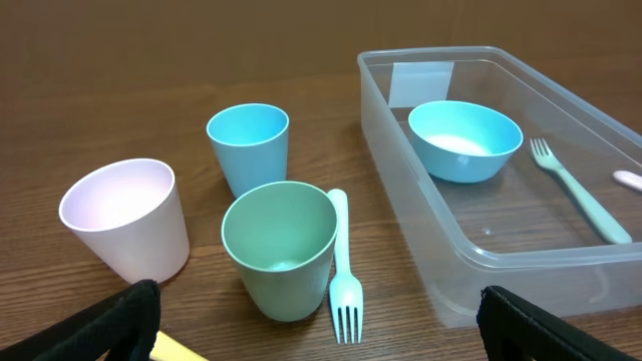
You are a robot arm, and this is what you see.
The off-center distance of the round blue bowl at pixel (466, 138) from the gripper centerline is 176 mm right.
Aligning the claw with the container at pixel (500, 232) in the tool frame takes 169 mm right and 107 mm down.
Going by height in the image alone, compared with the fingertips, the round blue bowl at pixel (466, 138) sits higher.
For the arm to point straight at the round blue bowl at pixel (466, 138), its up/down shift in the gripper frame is 55 mm down.
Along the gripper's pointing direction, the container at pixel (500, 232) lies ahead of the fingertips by 186 mm.
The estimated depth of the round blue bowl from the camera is 395 mm.
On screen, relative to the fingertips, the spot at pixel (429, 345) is lower.
